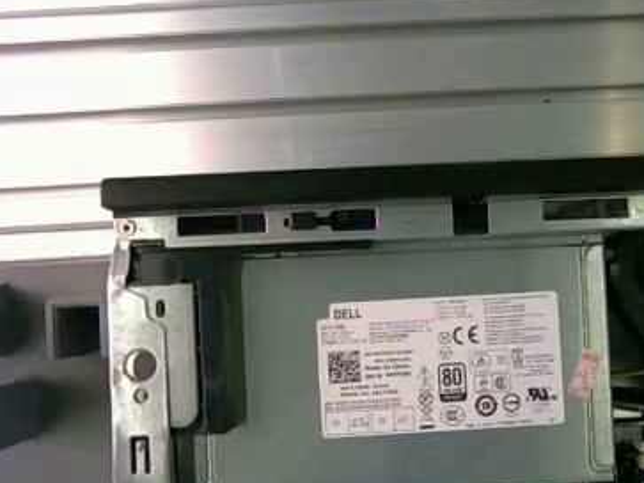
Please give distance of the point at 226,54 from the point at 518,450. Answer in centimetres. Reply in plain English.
distance from the point at 226,54 to the point at 518,450 is roughly 27.2 centimetres
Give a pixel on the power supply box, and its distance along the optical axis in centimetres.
437,364, 21.8 centimetres
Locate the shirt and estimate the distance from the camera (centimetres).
I'd need a view that shows the shirt, and this one doesn't.
